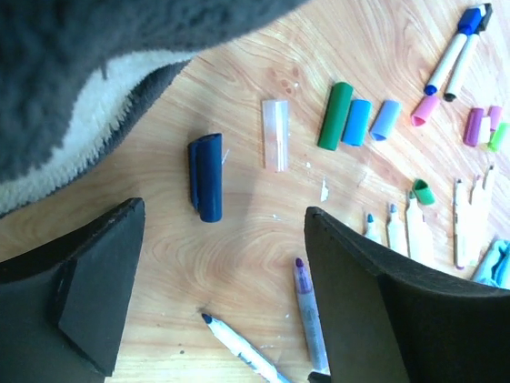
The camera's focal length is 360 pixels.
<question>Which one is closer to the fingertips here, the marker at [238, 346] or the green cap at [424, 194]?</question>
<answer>The answer is the marker.</answer>
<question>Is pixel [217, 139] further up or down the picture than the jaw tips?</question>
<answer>In the picture, pixel [217, 139] appears further up.</answer>
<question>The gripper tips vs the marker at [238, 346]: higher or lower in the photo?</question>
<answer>In the photo, the gripper tips appear higher than the marker at [238, 346].</answer>
